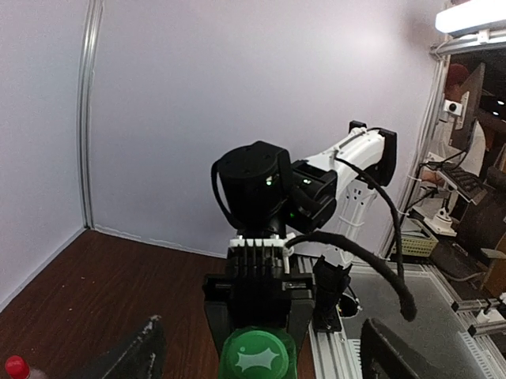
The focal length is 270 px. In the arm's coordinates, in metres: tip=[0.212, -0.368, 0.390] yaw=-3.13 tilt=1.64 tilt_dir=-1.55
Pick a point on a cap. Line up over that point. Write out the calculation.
Cap: at (257, 354)
Spot straight below the gripper: (253, 375)
Gap right in the picture ≈ 0.001 m
Gap up in the picture ≈ 0.008 m
Picture right, in the arm's axes = (cos(yaw), sin(yaw)) = (cos(-3.13), sin(-3.13)) = (-1.000, -0.012)
Picture up, in the arm's axes = (-sin(yaw), cos(yaw)) = (0.012, -1.000)
Move = gap right × picture right + gap up × picture up = 0.001 × (-1.000, -0.012) + 0.008 × (0.012, -1.000) = (-0.001, -0.008) m
Goal = tip + move = (0.212, -0.368) + (-0.001, -0.008) = (0.211, -0.376) m
Length of the move = √((-0.001)² + (-0.008)²) = 0.008 m
Lined up before the move (within 0.02 m)? 0.008 < 0.02, so yes
